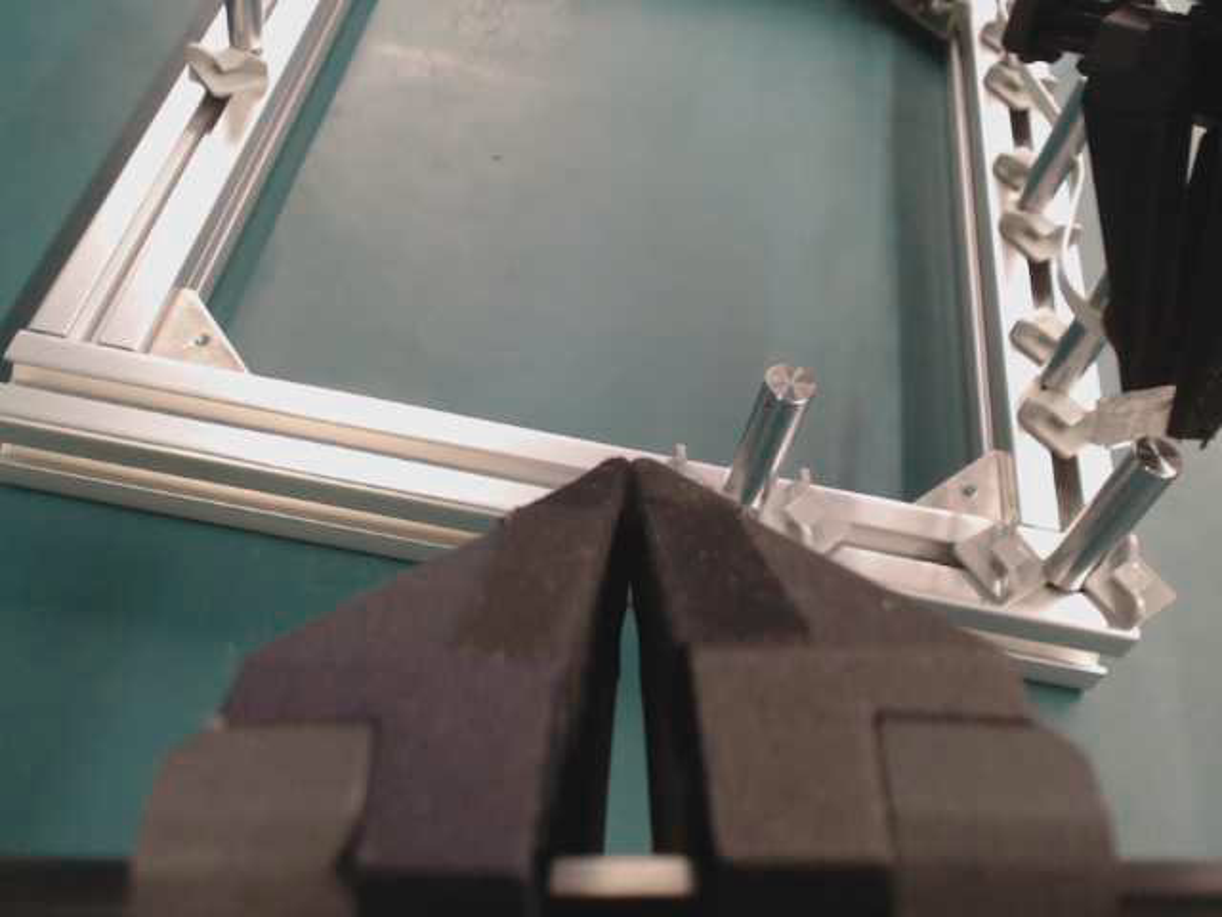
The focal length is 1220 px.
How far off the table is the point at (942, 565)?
Its height is 0.9in.
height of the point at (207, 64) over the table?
Its height is 1.3in.
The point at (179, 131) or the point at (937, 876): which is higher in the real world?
The point at (937, 876) is higher.
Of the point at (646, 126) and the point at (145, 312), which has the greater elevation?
It's the point at (145, 312).
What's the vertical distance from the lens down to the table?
The camera is at 10.8in.
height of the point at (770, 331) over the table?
Its height is 0.0in.
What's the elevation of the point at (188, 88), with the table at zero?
Its height is 1.1in.
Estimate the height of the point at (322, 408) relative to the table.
Its height is 1.0in.
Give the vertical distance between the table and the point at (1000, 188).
It's 1.0in up.
